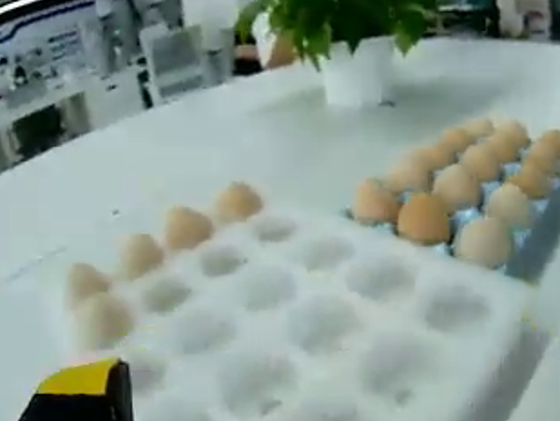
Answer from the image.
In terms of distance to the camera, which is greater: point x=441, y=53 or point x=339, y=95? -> point x=441, y=53
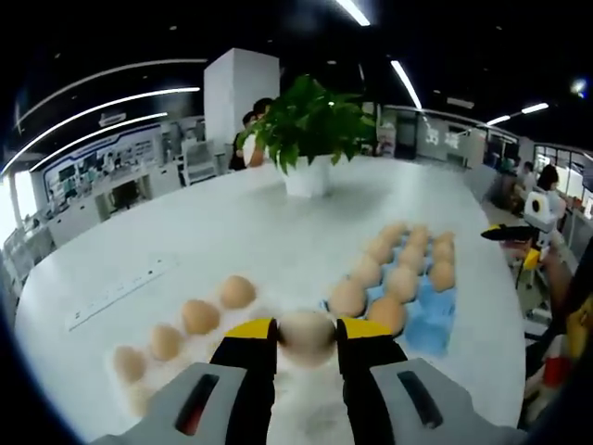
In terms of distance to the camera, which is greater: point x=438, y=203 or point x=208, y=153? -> point x=208, y=153
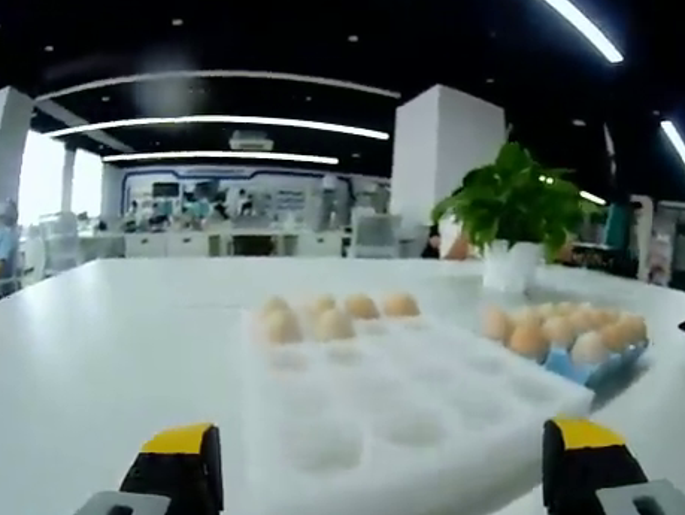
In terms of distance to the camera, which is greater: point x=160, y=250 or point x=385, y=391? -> point x=160, y=250
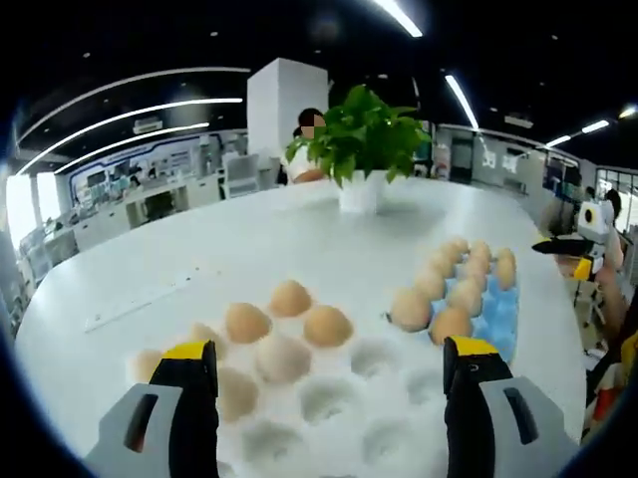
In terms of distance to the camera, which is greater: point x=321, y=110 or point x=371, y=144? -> point x=321, y=110
